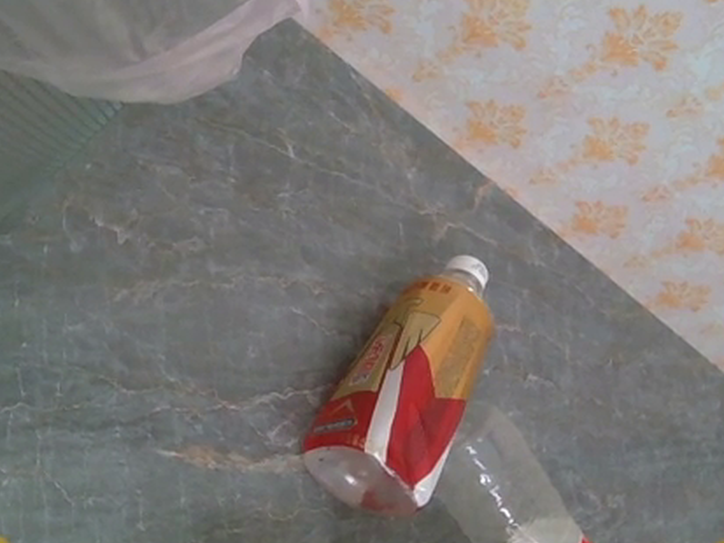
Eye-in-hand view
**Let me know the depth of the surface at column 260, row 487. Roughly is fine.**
15 in, roughly.

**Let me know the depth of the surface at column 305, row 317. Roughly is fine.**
17 in, roughly.

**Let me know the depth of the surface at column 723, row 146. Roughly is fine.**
21 in, roughly.

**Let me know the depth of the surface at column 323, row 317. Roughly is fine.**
17 in, roughly.

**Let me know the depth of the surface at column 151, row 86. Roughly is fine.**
7 in, roughly.

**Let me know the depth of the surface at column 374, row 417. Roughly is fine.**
14 in, roughly.

